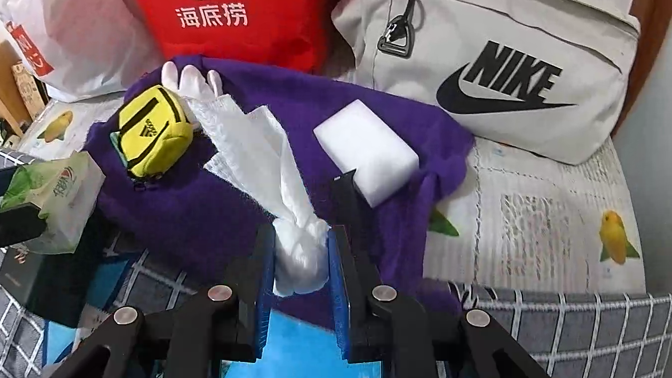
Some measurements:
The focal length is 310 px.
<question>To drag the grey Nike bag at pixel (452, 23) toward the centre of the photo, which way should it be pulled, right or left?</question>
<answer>left</answer>
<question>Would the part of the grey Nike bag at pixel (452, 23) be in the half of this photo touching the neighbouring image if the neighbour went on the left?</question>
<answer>no</answer>
